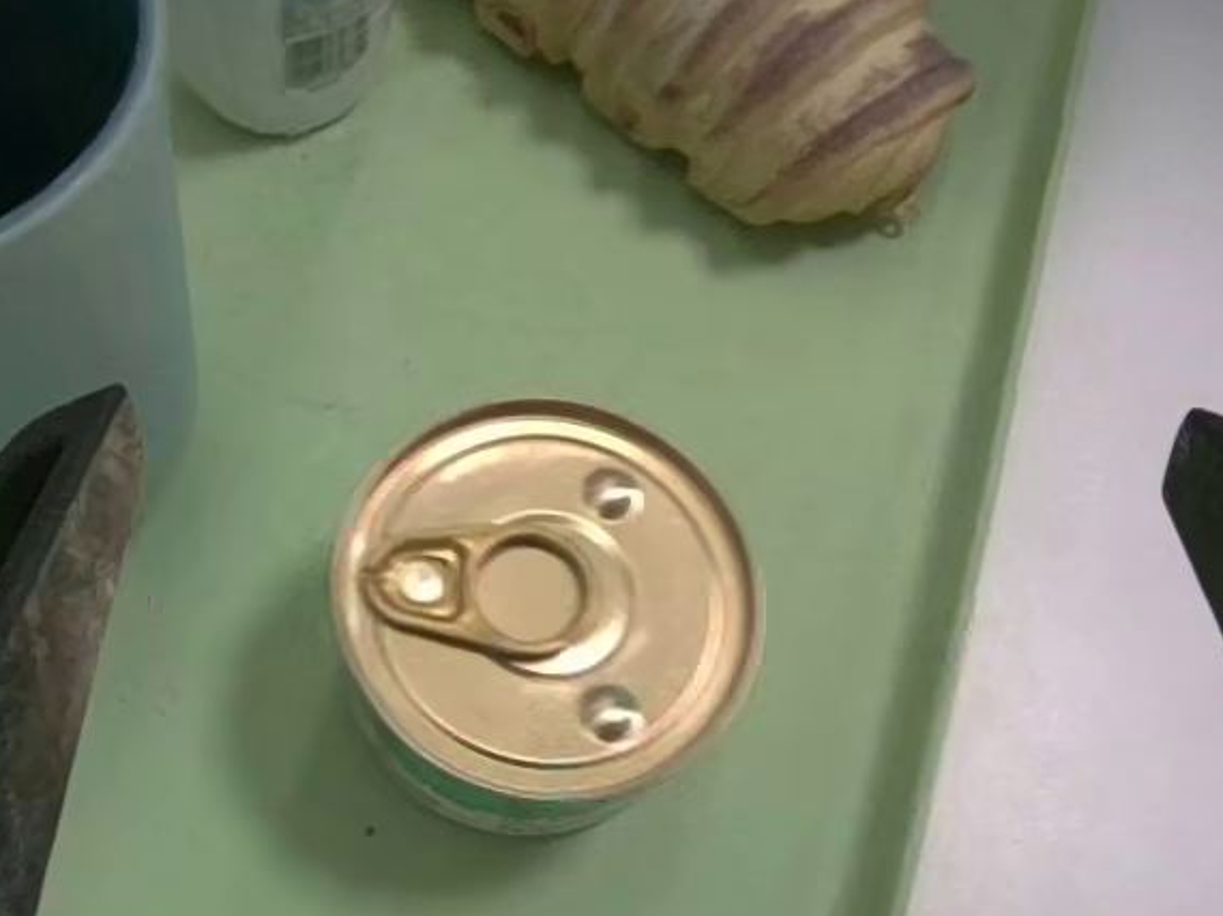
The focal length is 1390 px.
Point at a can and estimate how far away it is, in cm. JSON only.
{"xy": [546, 591], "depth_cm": 21.2}
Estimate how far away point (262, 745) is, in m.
0.229
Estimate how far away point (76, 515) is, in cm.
10.4
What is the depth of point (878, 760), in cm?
24.5
